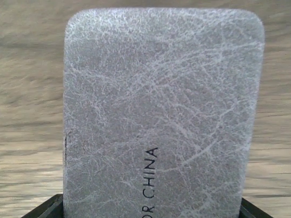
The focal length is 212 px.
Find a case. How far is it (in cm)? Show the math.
Pixel: (164, 124)
Edges: (64, 133), (251, 134)
Size in pixels = sqrt((251 - 64)**2 + (134 - 133)**2) = 187 px
True size ~ 6.7 cm
Distance from the camera = focal length * true size / size in pixels = 212 * 6.7 / 187 = 7.6 cm
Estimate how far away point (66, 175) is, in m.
0.080
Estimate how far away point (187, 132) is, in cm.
7.2
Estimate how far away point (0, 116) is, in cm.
13.5
